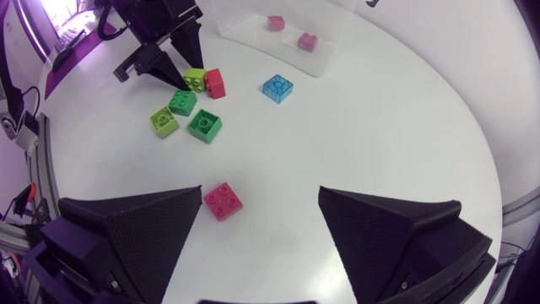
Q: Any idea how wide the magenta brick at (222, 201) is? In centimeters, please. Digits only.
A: 3.1
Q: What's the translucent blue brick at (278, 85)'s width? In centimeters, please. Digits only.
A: 3.5
